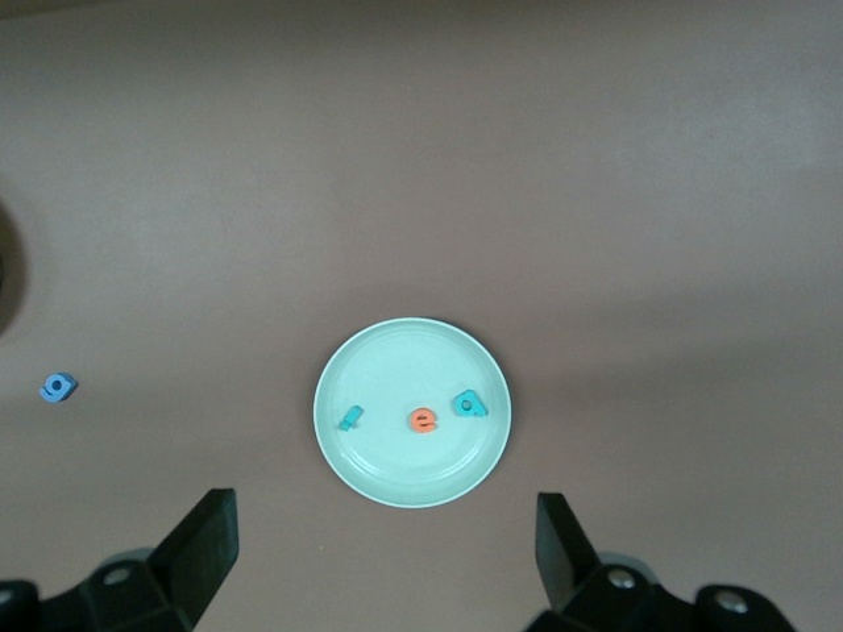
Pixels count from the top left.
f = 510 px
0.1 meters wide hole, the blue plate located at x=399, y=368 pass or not Nope
